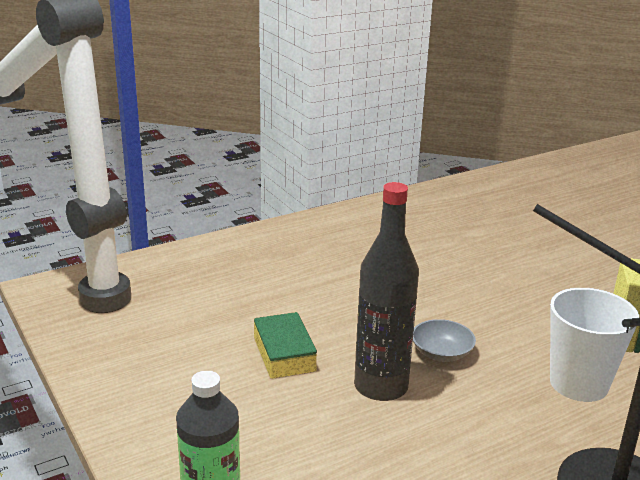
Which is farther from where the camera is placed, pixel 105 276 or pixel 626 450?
pixel 105 276

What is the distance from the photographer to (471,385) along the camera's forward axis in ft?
3.90

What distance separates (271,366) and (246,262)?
13.12 inches

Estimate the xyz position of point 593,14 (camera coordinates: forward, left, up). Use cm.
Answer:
(330.8, -106.4, 87.8)

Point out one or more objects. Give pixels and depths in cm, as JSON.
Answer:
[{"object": "bowl", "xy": [443, 340], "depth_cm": 127.4}, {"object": "cup", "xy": [584, 350], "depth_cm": 84.2}]

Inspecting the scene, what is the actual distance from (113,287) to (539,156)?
3.468 feet

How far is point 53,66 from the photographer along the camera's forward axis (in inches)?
155.43

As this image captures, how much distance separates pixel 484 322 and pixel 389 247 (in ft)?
1.11

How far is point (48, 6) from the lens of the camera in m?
1.12

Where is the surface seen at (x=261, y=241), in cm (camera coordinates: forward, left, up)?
(154.4, 10.6, -0.3)

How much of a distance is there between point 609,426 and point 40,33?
36.92 inches

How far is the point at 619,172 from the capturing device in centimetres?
186.6

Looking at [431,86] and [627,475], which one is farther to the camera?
[431,86]

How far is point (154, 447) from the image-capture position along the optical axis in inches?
41.78

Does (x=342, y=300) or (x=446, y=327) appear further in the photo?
(x=342, y=300)

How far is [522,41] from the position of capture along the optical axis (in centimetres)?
341.6

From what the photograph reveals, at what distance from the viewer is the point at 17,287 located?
1.39m

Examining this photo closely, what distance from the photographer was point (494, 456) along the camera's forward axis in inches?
41.81
